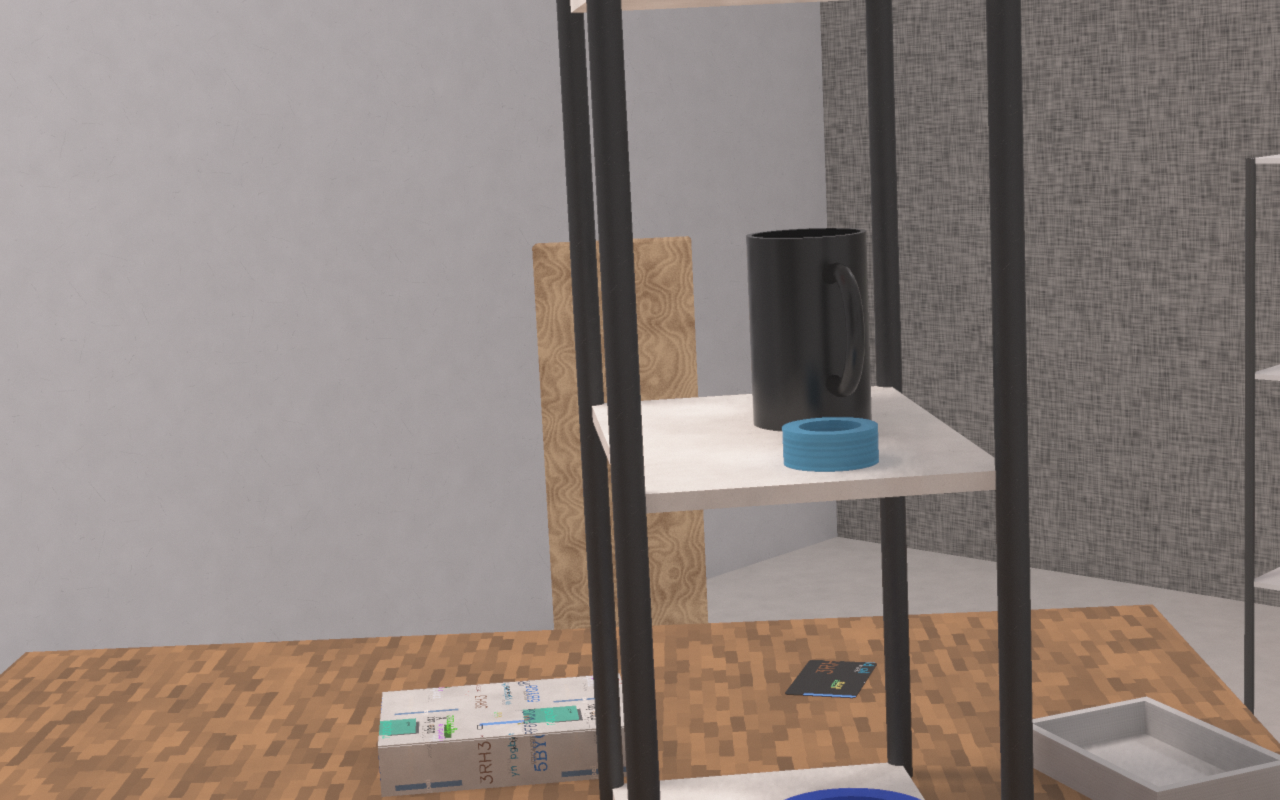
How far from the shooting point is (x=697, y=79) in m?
5.05

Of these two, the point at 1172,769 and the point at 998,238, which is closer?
the point at 998,238

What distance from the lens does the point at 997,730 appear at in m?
1.34

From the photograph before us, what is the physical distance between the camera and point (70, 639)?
3844 millimetres

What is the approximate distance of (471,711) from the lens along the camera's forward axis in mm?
1326

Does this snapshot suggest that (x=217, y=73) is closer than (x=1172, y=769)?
No

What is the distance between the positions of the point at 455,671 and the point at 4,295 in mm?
2433

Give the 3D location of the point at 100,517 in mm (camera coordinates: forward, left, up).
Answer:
(3871, 1082, -236)

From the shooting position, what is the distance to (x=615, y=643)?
1227mm

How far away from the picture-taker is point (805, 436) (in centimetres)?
96.6

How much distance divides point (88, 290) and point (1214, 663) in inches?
100.17

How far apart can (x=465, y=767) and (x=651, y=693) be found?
364 millimetres

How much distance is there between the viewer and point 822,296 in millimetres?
1062

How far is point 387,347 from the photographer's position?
4.37m

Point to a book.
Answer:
[489, 736]

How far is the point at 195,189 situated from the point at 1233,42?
2427 mm

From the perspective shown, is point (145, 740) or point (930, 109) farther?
point (930, 109)

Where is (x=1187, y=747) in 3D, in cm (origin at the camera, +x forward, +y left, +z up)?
(126.8, -36.0, -22.8)
